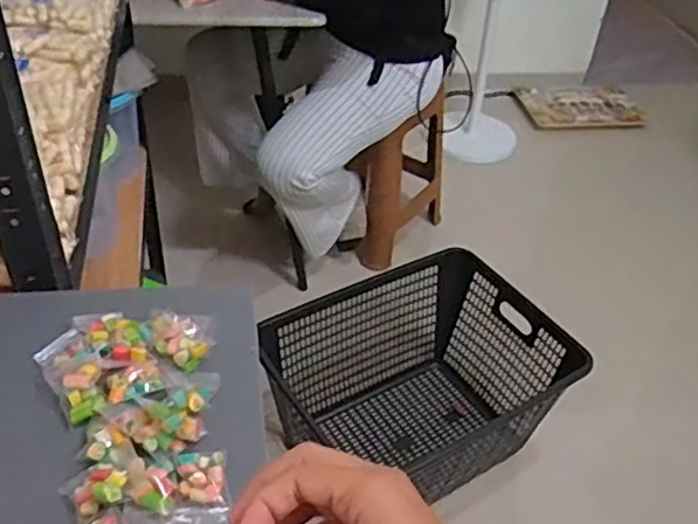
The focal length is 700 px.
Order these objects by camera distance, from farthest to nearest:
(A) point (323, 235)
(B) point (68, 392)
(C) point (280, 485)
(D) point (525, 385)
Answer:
1. (A) point (323, 235)
2. (D) point (525, 385)
3. (B) point (68, 392)
4. (C) point (280, 485)

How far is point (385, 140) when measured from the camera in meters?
1.915

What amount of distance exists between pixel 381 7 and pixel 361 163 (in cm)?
44.5

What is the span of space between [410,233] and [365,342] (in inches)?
30.08

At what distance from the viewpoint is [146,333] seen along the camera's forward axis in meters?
0.552

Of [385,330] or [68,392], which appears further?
[385,330]

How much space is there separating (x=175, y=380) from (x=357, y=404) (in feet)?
4.191

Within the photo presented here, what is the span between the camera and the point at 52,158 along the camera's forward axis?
718 millimetres

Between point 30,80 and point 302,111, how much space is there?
86.0cm

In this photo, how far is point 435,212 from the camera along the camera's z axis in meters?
2.357

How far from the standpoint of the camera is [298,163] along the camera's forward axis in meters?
1.604

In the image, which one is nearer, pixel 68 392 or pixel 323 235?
pixel 68 392

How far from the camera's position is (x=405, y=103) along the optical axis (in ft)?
5.746

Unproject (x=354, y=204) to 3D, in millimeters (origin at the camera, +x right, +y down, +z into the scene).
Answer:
(17, -165, 2013)

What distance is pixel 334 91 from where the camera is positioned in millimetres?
1646

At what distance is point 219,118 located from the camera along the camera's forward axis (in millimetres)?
2119

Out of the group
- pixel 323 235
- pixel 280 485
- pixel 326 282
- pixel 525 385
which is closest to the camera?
pixel 280 485

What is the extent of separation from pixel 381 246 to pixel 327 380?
537 millimetres

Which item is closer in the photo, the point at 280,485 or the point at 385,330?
the point at 280,485

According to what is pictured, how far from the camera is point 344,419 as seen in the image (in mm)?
1752

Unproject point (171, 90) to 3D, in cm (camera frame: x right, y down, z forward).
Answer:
(-52.2, -50.4, 210.0)

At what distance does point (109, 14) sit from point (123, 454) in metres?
0.838

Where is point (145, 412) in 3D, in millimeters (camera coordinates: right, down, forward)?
(-141, 104, 489)
